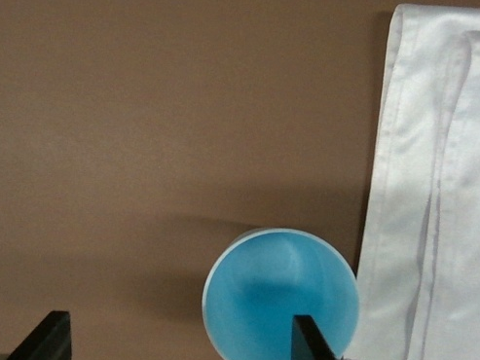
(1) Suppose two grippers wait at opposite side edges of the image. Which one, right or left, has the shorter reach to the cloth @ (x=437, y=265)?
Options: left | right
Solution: right
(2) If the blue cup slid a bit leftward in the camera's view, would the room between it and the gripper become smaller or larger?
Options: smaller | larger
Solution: smaller
